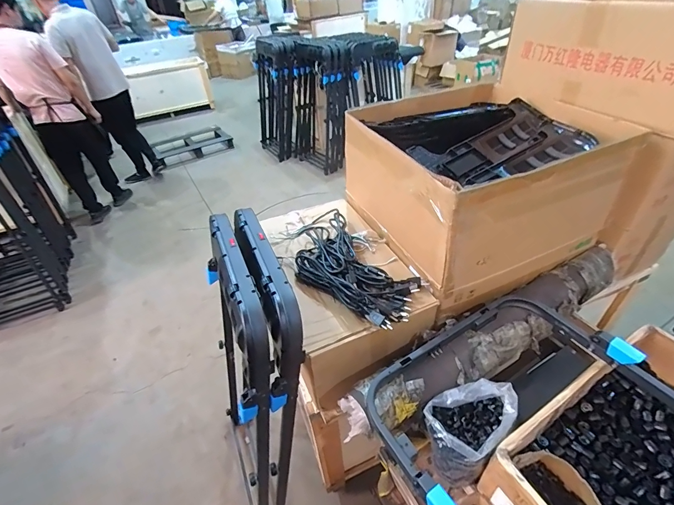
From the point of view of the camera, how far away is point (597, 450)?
73.6 centimetres

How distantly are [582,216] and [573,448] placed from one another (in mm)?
524

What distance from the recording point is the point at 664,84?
0.791 metres

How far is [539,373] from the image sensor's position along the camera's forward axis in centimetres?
104.5

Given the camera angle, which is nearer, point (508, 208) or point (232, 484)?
point (508, 208)

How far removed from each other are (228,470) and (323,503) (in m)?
0.419

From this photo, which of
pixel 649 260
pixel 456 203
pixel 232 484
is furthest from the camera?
pixel 232 484

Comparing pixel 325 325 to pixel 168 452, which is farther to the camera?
pixel 168 452

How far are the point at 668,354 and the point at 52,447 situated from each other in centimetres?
224.4

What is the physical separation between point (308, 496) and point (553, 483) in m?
0.976

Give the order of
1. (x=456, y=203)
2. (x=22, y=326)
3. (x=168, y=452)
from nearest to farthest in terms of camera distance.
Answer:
(x=456, y=203) → (x=168, y=452) → (x=22, y=326)

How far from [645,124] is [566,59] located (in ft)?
0.877

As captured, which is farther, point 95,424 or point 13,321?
point 13,321

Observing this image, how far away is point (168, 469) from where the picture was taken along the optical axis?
4.919 ft

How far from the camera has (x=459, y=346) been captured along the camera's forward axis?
30.95 inches

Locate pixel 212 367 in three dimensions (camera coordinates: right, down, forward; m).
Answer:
(-0.640, 0.592, 1.798)

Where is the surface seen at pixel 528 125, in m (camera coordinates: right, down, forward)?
(0.564, -0.372, 1.032)

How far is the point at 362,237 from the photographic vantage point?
101.1 cm

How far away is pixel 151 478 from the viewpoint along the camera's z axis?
4.858 feet

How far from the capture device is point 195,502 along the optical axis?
4.533 ft

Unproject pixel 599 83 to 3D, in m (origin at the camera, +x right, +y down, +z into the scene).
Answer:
(0.675, -0.434, 0.903)

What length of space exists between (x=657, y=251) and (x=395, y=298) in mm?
989

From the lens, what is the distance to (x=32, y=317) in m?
2.175
